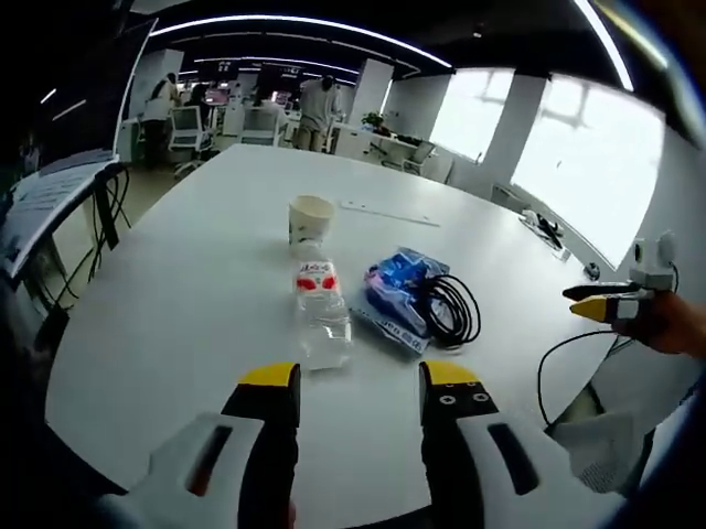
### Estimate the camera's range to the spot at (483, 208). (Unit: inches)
42.2 inches

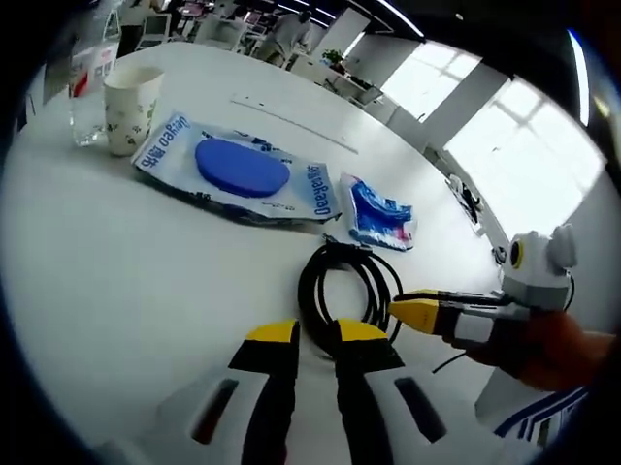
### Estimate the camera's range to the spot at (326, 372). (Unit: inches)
5.2 inches

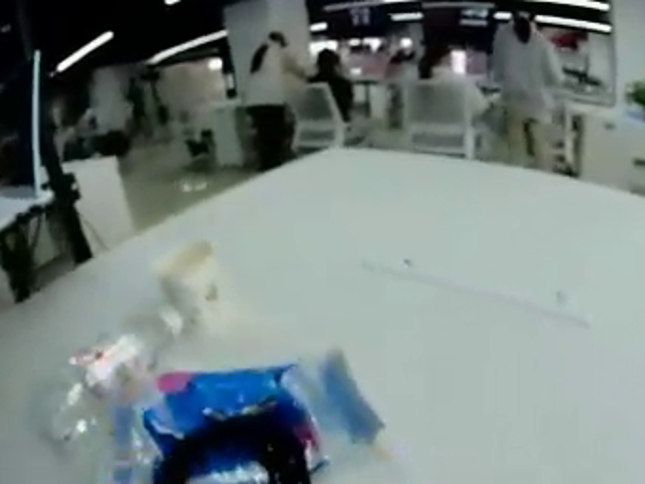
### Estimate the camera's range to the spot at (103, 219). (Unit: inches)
71.9 inches

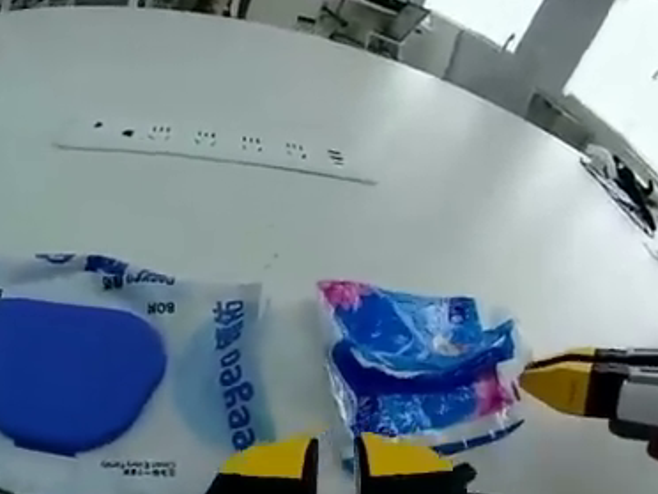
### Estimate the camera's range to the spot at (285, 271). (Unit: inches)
9.2 inches

